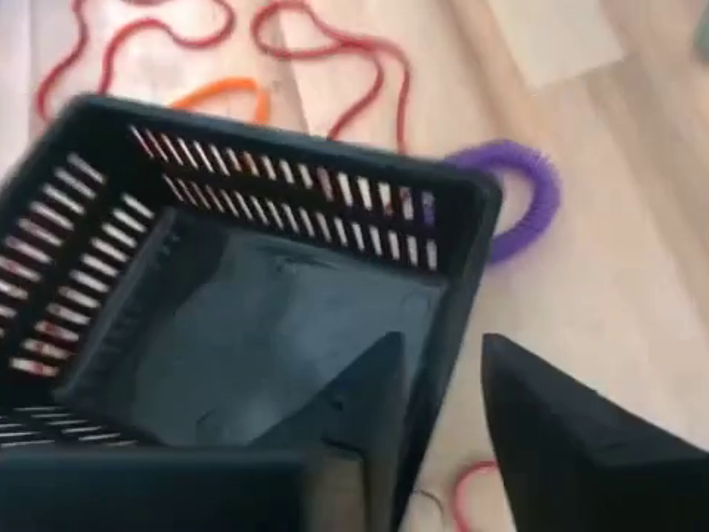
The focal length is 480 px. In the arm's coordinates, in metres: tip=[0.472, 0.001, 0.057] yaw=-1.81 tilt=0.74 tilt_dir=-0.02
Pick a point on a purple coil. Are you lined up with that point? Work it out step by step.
Purple coil: pixel (495, 155)
Going straight down, the gripper lands at: (454, 358)
Gap right in the picture ≈ 0.014 m
Gap up in the picture ≈ 0.086 m
Picture right, in the arm's axes = (cos(yaw), sin(yaw)) = (cos(-1.81), sin(-1.81)) = (-0.237, -0.972)
Picture up, in the arm's axes = (-sin(yaw), cos(yaw)) = (0.972, -0.237)
Move = gap right × picture right + gap up × picture up = 0.014 × (-0.237, -0.972) + 0.086 × (0.972, -0.237) = (0.080, -0.034) m
Goal = tip + move = (0.472, 0.001) + (0.080, -0.034) = (0.552, -0.033) m
Length of the move = √(0.080² + (-0.034)²) = 0.087 m
Lined up (within 0.02 m)? 0.087 ≥ 0.02, so no
